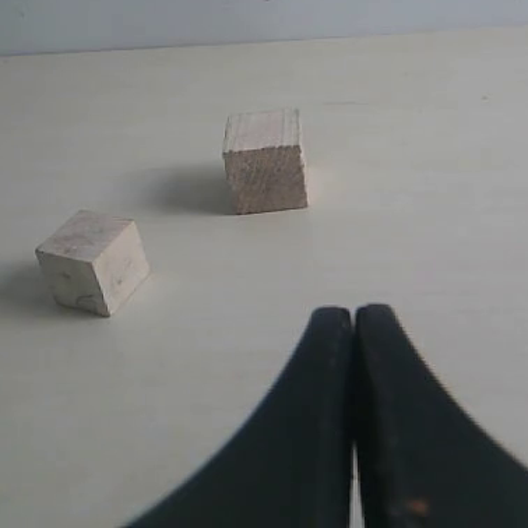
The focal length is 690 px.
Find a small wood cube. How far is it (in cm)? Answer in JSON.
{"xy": [92, 261], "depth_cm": 36.4}
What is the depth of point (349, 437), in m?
0.098
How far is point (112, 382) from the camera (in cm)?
34.8
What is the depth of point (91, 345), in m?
0.369
